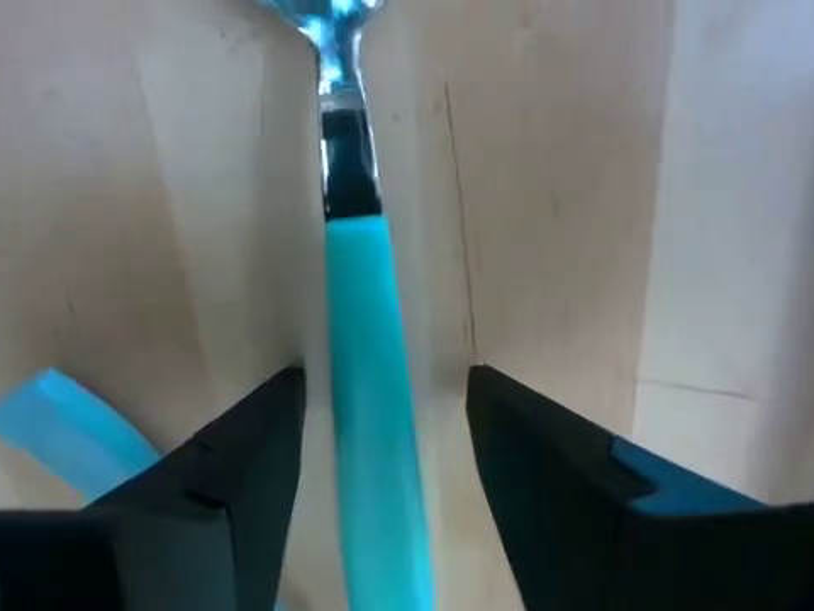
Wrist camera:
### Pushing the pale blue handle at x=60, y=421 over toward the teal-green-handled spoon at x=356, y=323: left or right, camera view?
right

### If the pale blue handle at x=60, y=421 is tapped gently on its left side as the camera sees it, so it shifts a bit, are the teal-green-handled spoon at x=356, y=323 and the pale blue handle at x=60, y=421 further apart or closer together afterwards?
closer together

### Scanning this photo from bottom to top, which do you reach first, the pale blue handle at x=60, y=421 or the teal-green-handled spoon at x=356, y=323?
the pale blue handle

